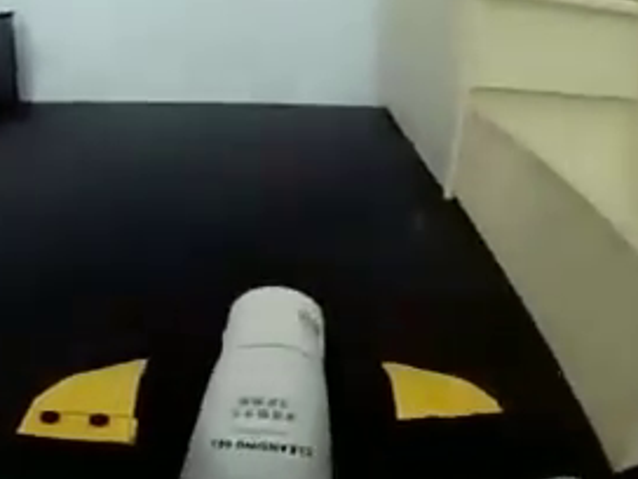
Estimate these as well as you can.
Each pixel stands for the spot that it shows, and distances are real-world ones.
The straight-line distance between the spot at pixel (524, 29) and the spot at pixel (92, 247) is 24 cm.
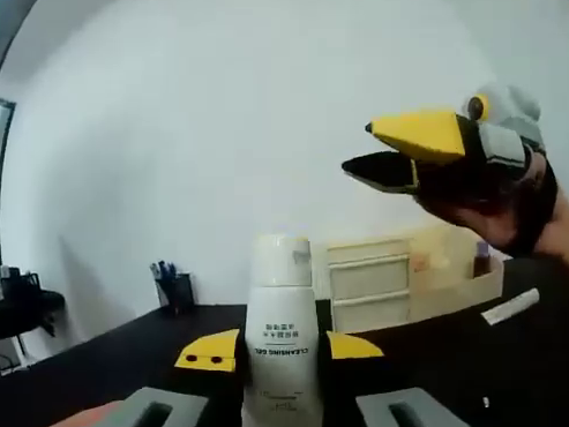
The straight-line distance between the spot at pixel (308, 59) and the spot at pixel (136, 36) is 82 cm.
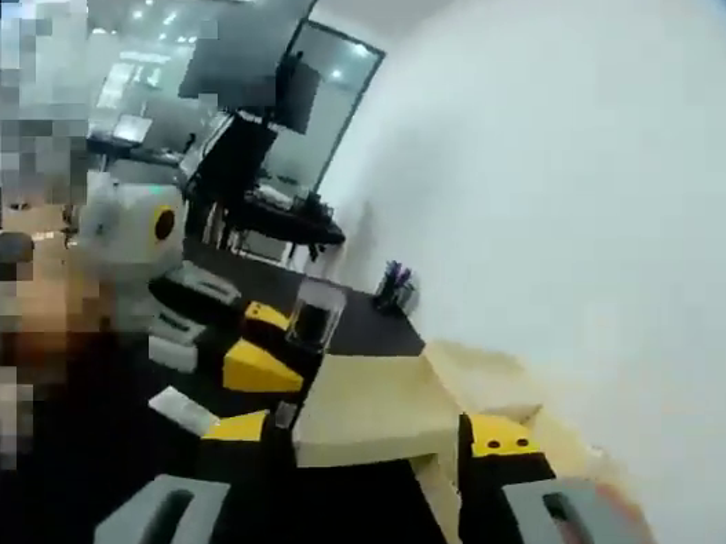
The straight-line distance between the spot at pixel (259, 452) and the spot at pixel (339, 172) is 212 cm.
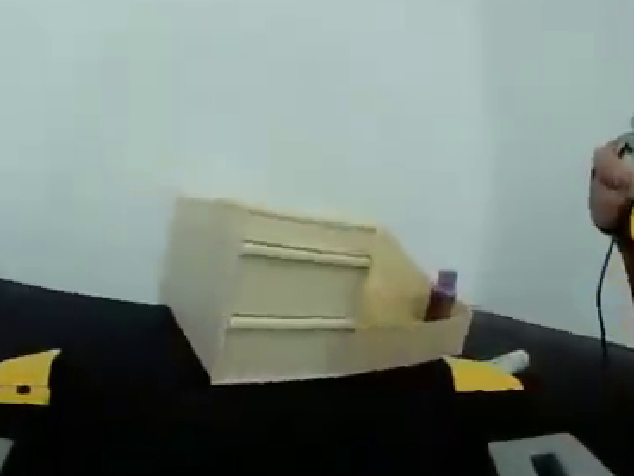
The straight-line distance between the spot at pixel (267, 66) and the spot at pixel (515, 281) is 69 cm.
